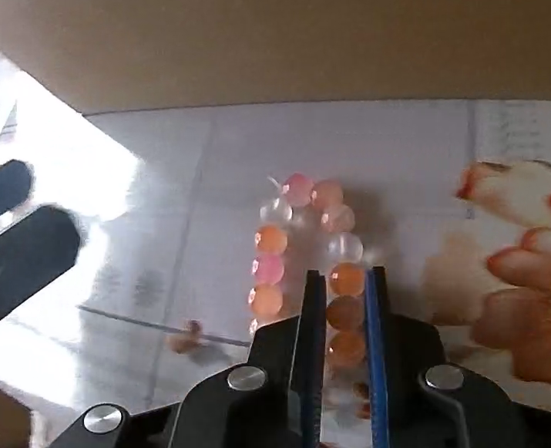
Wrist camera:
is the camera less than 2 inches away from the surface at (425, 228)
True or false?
false

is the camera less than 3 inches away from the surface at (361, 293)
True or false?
false

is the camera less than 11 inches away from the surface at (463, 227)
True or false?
true

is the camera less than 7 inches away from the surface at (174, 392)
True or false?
true

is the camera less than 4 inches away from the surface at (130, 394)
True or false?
false

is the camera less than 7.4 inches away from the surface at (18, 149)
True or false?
false

